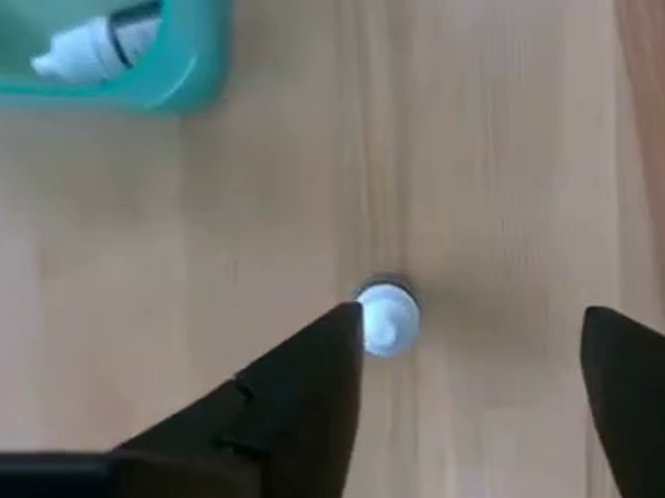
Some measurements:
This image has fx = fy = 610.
does the camera sit more than 40 cm from the spot at (551, 197)
Write 1 for yes and 0 for no.
0
Guess how far the spot at (304, 289) is from the lens. Use centimeters. Round it.
19 cm, roughly.
What's the depth of the spot at (566, 103) in this frame? Use centimeters. Round it.
It's 18 cm away.
Distance of the spot at (525, 437) from the lens? Use centimeters. Round it.
19 cm from the camera.
how far away is the spot at (147, 341) from the camera in this shot
Use centimeters. Round it.
Its depth is about 20 cm.
